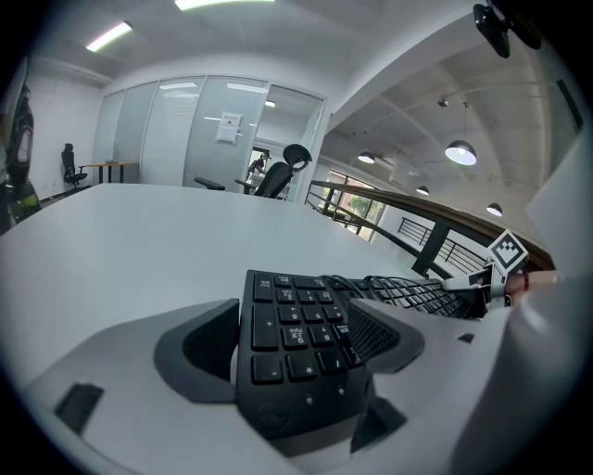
the spot at 262,340 distance from viewpoint: 8.0 cm
viewer distance to the spot at 356,129: 324.5 cm
the spot at 406,140 depth (from camera): 275.1 cm
the spot at 187,271 observed depth: 13.4 cm
the spot at 267,224 range from camera: 33.7 cm
depth to the spot at 372,165: 436.4 cm
